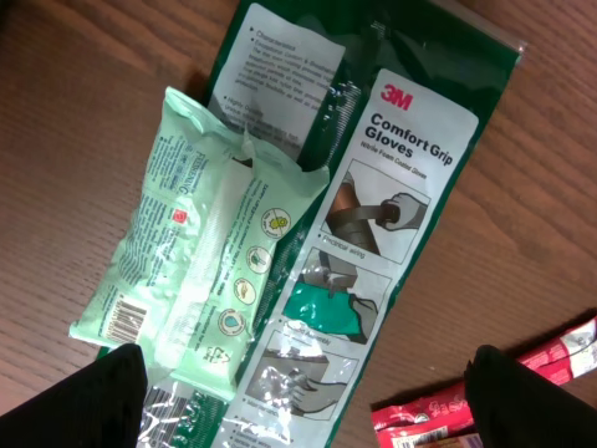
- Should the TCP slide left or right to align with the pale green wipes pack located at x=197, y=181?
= left
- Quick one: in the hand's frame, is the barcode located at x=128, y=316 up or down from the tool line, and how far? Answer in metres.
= 0.045 down
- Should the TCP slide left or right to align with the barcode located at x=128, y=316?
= left
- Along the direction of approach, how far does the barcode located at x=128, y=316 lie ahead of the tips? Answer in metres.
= 0.074
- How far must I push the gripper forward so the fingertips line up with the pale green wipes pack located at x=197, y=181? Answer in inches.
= 3.6
